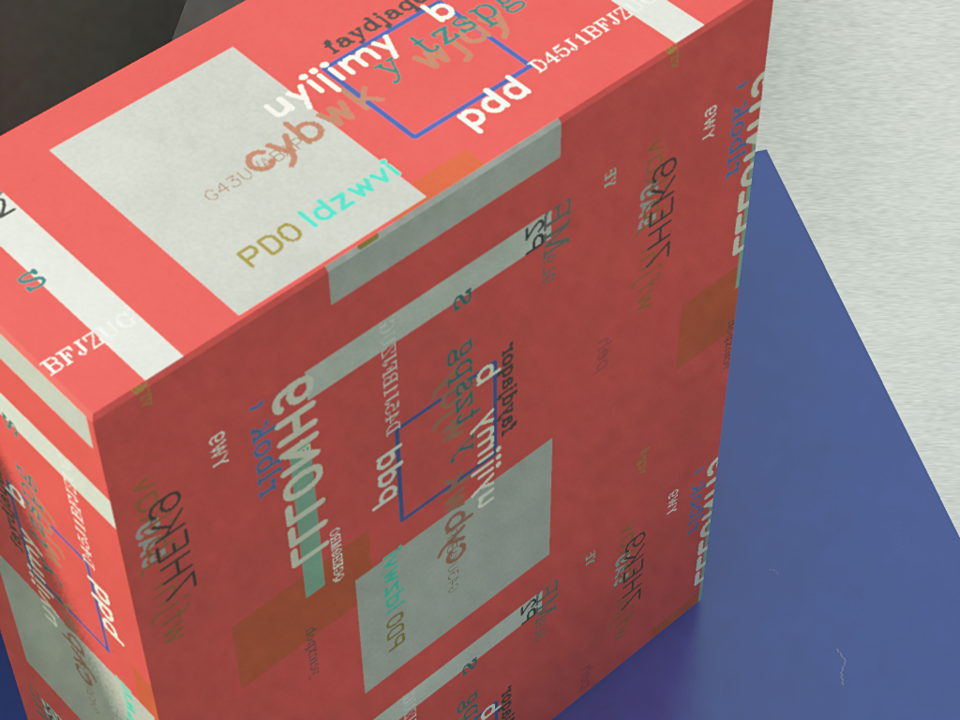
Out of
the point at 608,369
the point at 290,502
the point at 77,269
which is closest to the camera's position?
the point at 77,269

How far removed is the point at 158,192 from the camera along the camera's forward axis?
0.36 metres

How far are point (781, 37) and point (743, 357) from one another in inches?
61.83

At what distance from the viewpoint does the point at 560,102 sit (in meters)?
0.38

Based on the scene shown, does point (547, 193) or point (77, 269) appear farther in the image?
point (547, 193)

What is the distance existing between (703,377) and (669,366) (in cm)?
1.7

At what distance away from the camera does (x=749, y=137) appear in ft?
1.39

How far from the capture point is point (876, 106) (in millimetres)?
2055

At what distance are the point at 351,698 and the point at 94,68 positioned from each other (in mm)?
244

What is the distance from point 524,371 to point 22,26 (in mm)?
202

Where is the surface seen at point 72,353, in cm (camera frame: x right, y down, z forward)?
(-6.4, -0.1, 33.8)

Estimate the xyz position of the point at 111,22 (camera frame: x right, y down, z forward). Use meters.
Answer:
(-0.107, -0.098, 0.624)

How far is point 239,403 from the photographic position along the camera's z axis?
35.4cm

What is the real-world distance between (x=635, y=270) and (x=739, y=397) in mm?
176

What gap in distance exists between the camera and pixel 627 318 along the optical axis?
1.417 feet

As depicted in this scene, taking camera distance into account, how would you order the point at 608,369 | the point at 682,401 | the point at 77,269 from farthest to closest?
1. the point at 682,401
2. the point at 608,369
3. the point at 77,269

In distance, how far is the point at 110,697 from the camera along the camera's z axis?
1.355 feet

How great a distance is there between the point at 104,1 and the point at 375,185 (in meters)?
0.28

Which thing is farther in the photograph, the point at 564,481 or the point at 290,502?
the point at 564,481

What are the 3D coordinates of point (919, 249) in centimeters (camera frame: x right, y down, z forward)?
(39.5, -9.9, 192.7)

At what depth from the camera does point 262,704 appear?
0.42 m

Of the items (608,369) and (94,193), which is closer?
(94,193)

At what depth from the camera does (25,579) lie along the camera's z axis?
16.33 inches
